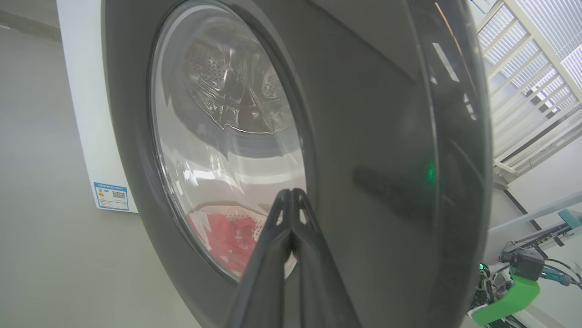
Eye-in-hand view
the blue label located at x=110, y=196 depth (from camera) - 53 centimetres
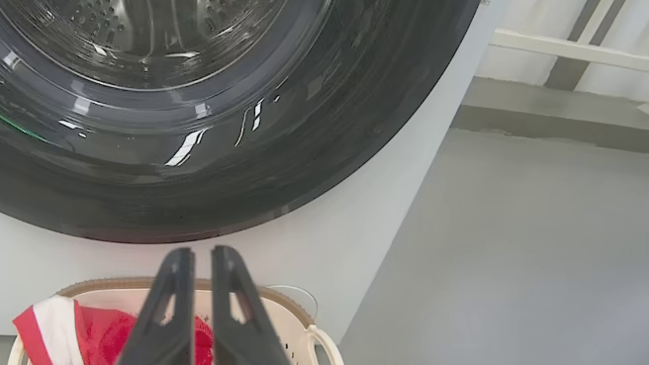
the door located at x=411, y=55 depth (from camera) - 40 centimetres
